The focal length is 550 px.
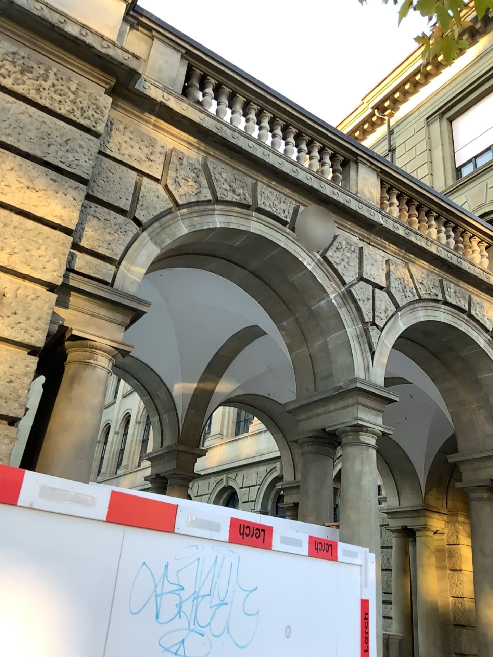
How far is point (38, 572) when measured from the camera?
2344 millimetres

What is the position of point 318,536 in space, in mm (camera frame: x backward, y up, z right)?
(-4266, -1677, 569)

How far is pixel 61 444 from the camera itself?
157 inches

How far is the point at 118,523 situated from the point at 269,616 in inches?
60.5

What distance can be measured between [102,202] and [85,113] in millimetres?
807

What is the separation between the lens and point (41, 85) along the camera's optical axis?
454 centimetres

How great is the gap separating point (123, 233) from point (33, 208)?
33.8 inches

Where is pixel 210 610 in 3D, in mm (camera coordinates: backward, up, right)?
(-3195, -1691, -204)

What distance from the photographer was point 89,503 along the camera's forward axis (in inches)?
102

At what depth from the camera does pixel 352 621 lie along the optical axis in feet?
15.1

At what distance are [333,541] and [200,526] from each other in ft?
5.64

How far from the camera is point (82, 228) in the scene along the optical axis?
4.43m

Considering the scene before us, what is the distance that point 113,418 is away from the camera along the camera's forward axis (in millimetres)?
4289

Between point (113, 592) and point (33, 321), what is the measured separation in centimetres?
202

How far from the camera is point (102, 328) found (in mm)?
4352

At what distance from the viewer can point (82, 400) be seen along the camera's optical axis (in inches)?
165

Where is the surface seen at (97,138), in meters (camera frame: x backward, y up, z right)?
(-4.76, 1.60, -1.29)
